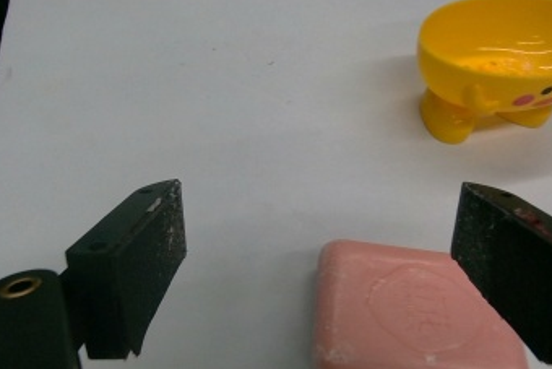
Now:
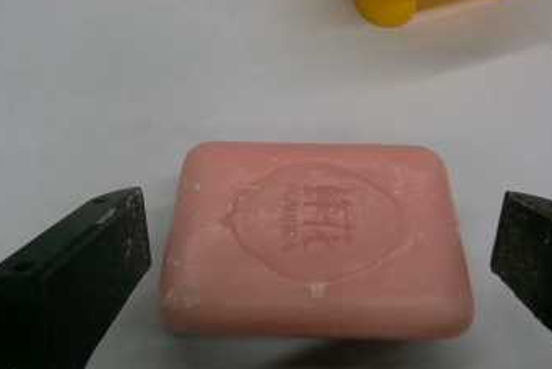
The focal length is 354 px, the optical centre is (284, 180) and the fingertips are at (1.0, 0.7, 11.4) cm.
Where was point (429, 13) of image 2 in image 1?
[481, 135]
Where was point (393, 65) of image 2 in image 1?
[454, 176]
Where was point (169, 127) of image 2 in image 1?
[288, 211]
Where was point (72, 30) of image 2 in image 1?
[205, 118]
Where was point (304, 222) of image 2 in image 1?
[417, 310]
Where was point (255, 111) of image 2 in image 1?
[353, 205]
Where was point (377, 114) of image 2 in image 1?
[444, 218]
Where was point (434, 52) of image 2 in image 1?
[484, 169]
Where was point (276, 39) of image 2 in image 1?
[364, 144]
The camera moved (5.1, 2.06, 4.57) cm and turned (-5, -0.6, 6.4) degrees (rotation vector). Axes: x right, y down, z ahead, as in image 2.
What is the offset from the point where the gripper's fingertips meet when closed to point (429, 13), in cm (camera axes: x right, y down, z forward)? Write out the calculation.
Match in image 1: (481, 135)
Lens distortion: small
With the camera's turn undone = (481, 135) rotated by (5, 0.6, -6.4) degrees = (481, 80)
Disparity in y = 80 - 13 = 67 px
Pixels from centre = 80 - 180 = -100 px
Depth = (focal length · move down - pixels from centre · move ahead) / disparity = (354 · 2.06 - (-100) · 4.57) / 67 = (729.24 - (-457)) / 67 = 1186.24 / 67 = 17.7 cm
Right of the camera = (x - centre x) · depth / focal length = (429 - 284) · 17.7 / 354 = 7.2 cm
Down from the camera = (y - centre y) · depth / focal length = (13 - 180) · 17.7 / 354 = -8.3 cm
Offset = (right, down, depth) - fingertips = (7.2, -8.3, 17.7) - (1.0, 0.7, 11.4) = (6.2, -9.0, 6.3) cm
Between the fingers? no
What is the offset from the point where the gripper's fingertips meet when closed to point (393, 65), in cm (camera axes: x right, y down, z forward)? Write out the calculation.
Match in image 1: (454, 176)
Lens distortion: small
With the camera's turn undone = (454, 176) rotated by (5, 0.6, -6.4) degrees = (457, 126)
Disparity in x = 457 - 393 = 64 px
Pixels from centre = 457 - 284 = 173 px
Depth = (focal length · move right - pixels from centre · move ahead) / disparity = (354 · 5.1 - 173 · 4.57) / 64 = (1805.4 - 790.61) / 64 = 1014.79 / 64 = 15.9 cm
Right of the camera = (x - centre x) · depth / focal length = (393 - 284) · 15.9 / 354 = 4.9 cm
Down from the camera = (y - centre y) · depth / focal length = (65 - 180) · 15.9 / 354 = -5.2 cm
Offset = (right, down, depth) - fingertips = (4.9, -5.2, 15.9) - (1.0, 0.7, 11.4) = (3.9, -5.9, 4.5) cm
Between the fingers? no
